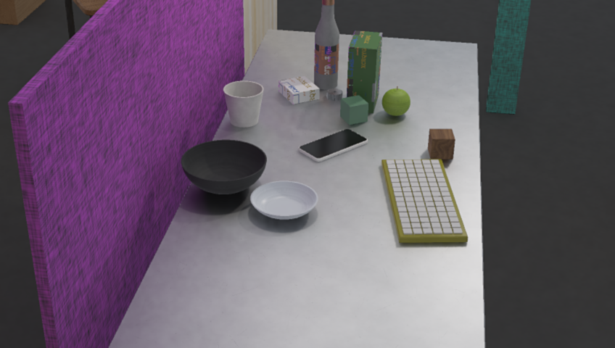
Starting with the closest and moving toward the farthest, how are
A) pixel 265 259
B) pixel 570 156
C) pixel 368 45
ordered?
pixel 265 259 → pixel 368 45 → pixel 570 156

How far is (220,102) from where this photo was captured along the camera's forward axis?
250.2 centimetres

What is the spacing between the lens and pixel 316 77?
2.357m

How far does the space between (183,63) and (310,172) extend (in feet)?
1.259

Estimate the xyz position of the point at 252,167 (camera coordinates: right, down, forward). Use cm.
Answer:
(-11.4, -1.3, 197.0)

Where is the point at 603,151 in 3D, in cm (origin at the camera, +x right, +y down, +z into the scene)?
(111.4, -8.3, 355.5)

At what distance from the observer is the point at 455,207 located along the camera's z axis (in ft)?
6.096

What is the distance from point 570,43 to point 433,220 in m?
2.949

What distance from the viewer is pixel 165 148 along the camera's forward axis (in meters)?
2.009

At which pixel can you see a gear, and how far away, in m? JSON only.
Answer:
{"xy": [334, 94], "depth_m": 2.298}

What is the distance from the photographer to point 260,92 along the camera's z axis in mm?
2147

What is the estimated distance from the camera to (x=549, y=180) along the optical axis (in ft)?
11.021

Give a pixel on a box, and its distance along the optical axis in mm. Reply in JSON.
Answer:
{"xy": [299, 90], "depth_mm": 2285}

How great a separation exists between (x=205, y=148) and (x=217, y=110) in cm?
50.3

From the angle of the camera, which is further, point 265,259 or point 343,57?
point 343,57

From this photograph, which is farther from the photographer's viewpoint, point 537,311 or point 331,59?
point 537,311

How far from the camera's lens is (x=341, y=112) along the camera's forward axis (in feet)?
7.278

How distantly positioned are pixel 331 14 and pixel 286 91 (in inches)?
8.50

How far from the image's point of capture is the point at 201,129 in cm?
232.3
